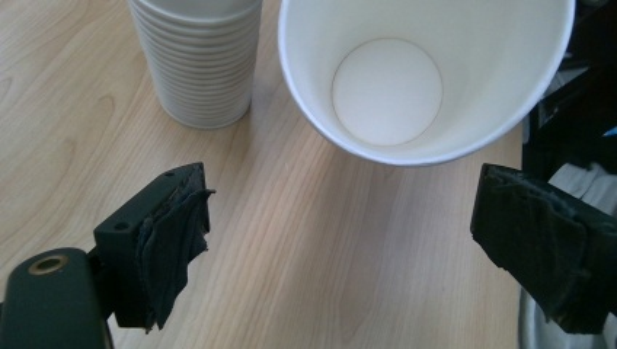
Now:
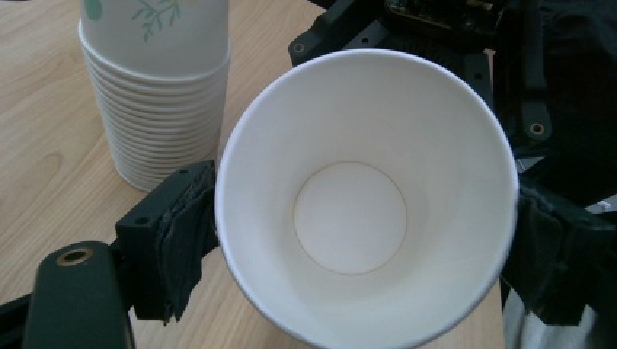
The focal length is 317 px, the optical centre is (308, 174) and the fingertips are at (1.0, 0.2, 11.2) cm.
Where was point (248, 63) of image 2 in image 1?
out of view
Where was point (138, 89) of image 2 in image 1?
[179, 31]
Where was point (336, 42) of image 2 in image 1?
out of view
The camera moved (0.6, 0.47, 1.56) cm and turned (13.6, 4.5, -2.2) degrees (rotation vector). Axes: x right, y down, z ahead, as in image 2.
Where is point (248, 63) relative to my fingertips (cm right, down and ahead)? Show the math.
Match in image 1: out of view, so can't triangulate
Depth by eye ≈ 33.4 cm
Right of the camera = (x - centre x) · depth / focal length = (248 - 308) · 33.4 / 317 = -6.3 cm
Down from the camera = (y - centre y) · depth / focal length = (63 - 174) · 33.4 / 317 = -11.7 cm
From the fingertips = (right, down, depth) - fingertips = (-6.3, -11.7, 33.4) - (1.0, 0.2, 11.2) = (-7.3, -11.9, 22.2) cm
Is that point where the fingertips would close? no
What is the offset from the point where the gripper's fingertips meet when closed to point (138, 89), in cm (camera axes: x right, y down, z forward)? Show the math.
Match in image 1: (179, 31)
Lens distortion: small
Without the rotation = (179, 31) rotated by (-13.6, -4.5, 2.2) degrees = (164, 106)
Parallax in x = 164 - 138 = 26 px
Pixels from centre = 164 - 308 = -144 px
Depth = (focal length · move right - pixels from centre · move ahead) / parallax = (317 · 0.6 - (-144) · 1.56) / 26 = (190.2 - (-224.64)) / 26 = 414.84 / 26 = 16.0 cm
Right of the camera = (x - centre x) · depth / focal length = (138 - 308) · 16.0 / 317 = -8.6 cm
Down from the camera = (y - centre y) · depth / focal length = (89 - 174) · 16.0 / 317 = -4.3 cm
From the fingertips = (right, down, depth) - fingertips = (-8.6, -4.3, 16.0) - (1.0, 0.2, 11.2) = (-9.6, -4.5, 4.8) cm
Is that point where the fingertips would close? no
